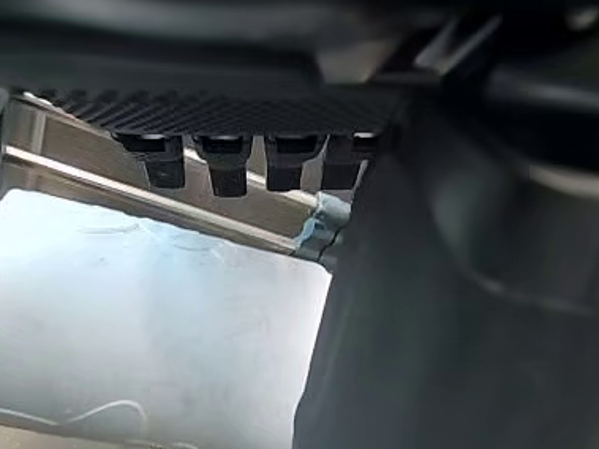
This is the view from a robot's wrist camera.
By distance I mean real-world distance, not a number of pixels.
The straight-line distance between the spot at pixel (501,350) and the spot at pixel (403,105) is 3 centimeters.
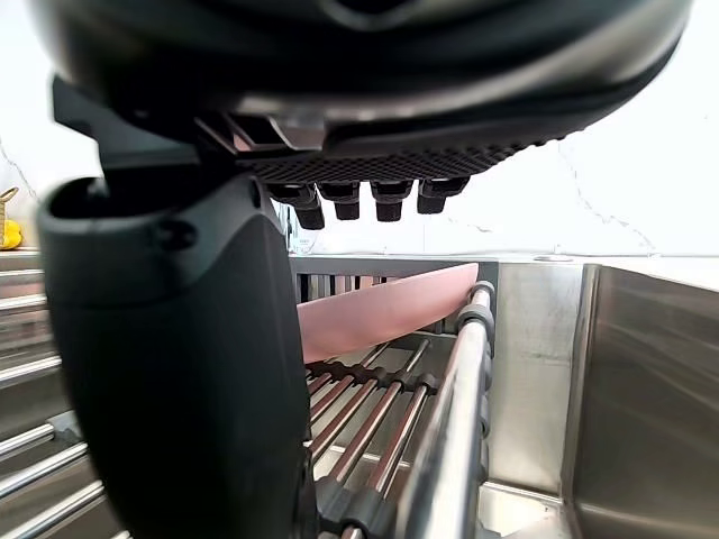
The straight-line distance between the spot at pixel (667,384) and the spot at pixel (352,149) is 24 centimeters.
